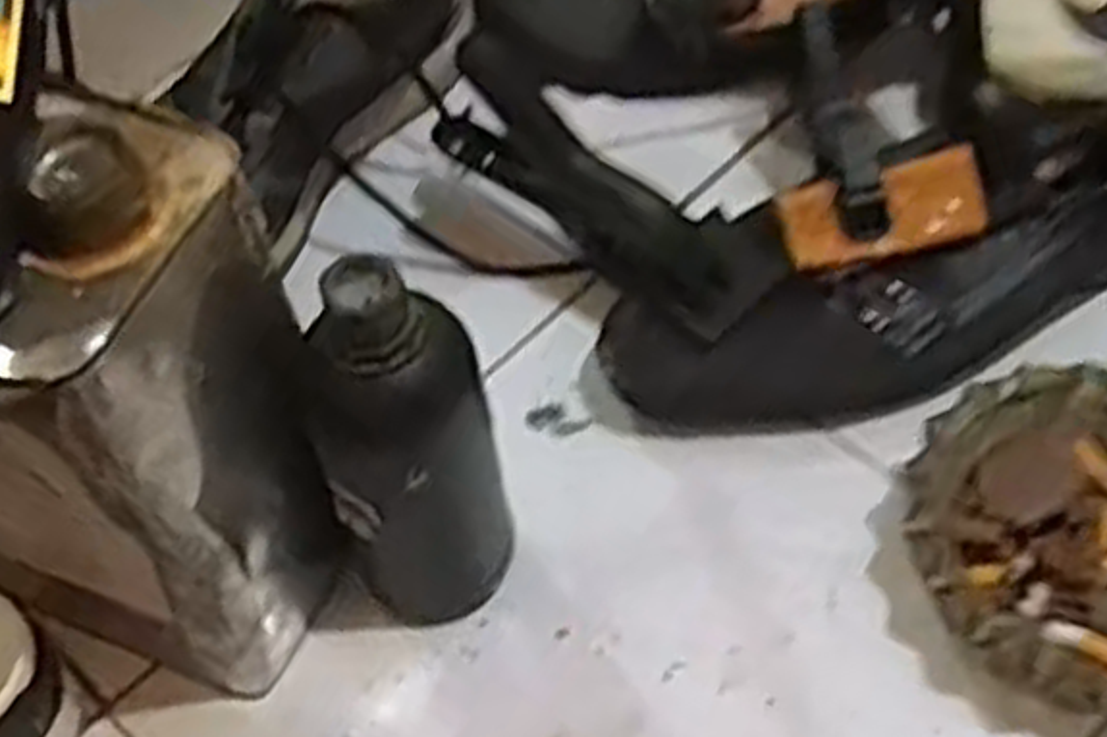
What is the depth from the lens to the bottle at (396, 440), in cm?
53.3
